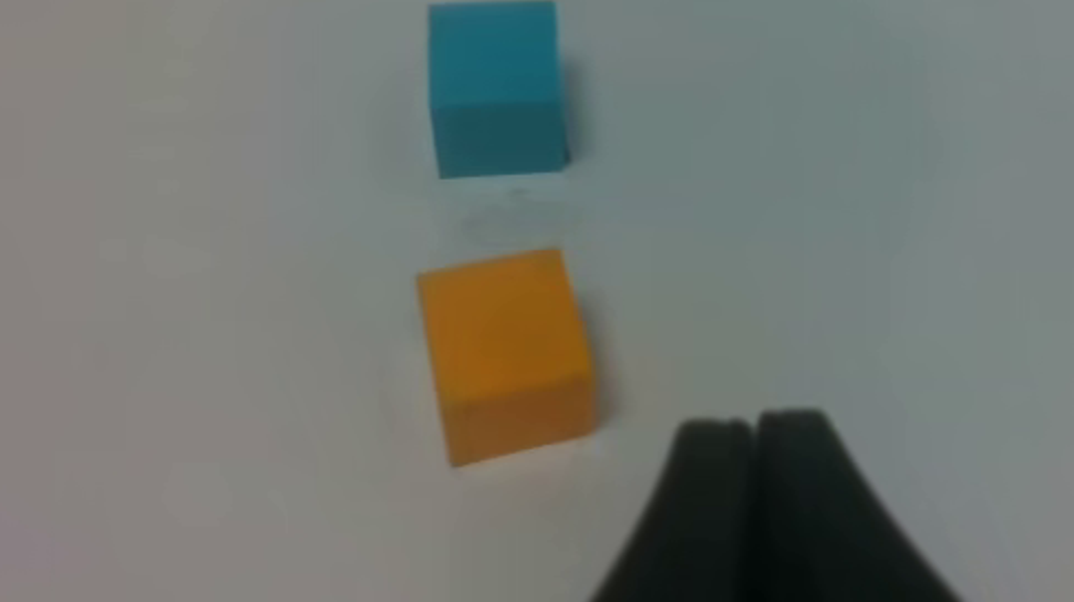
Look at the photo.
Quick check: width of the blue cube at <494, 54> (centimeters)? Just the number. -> 3.9
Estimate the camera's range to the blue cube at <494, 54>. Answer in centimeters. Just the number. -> 42.1
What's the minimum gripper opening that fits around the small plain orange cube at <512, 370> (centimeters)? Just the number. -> 4.0
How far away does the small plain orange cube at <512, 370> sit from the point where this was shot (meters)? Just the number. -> 0.353
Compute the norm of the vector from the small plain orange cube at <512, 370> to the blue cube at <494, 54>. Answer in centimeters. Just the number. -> 11.2
